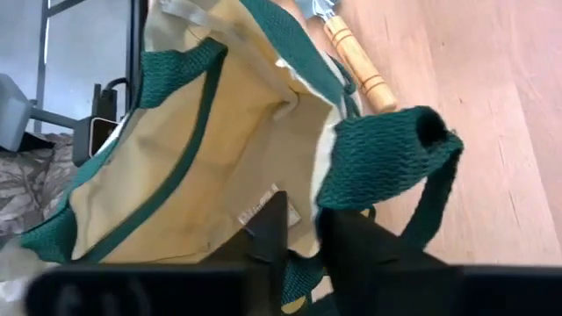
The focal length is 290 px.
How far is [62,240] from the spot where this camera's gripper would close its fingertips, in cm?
13.8

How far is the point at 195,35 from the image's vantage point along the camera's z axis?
0.410 feet

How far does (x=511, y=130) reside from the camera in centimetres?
19.0

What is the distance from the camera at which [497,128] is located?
19.4 cm

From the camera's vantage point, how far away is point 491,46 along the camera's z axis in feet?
0.663

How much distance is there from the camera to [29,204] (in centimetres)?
52.2

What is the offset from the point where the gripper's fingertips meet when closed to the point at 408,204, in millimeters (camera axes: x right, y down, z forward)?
(84, 16, 97)

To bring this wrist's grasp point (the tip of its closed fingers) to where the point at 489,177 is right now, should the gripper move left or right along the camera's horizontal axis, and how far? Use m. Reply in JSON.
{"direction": "right", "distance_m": 0.132}

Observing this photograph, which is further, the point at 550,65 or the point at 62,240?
the point at 550,65

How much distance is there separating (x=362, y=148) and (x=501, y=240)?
166 mm

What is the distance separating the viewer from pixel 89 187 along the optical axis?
0.490ft

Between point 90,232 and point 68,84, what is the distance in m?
2.008

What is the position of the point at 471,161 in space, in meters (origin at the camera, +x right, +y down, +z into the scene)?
(0.134, 0.003, 0.196)

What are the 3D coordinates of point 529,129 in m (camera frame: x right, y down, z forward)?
(0.167, -0.018, 0.187)

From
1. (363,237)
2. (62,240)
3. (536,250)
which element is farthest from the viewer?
(536,250)

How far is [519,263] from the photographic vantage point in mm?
179

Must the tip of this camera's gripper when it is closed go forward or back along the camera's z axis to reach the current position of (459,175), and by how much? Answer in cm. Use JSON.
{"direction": "forward", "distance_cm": 8.8}

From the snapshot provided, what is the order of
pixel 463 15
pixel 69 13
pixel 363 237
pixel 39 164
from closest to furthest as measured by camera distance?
pixel 363 237 → pixel 463 15 → pixel 39 164 → pixel 69 13

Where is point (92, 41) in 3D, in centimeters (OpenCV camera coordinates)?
(-111.4, -69.0, 168.6)

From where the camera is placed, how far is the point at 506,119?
19.3cm

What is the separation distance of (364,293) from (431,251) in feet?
0.532

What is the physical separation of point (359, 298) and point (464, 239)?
16.5 centimetres

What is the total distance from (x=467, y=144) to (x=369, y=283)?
181mm

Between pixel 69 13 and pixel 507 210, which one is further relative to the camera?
pixel 69 13

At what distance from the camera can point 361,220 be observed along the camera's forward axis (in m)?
0.079

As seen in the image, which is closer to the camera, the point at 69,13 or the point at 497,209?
the point at 497,209

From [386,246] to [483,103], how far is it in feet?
0.618
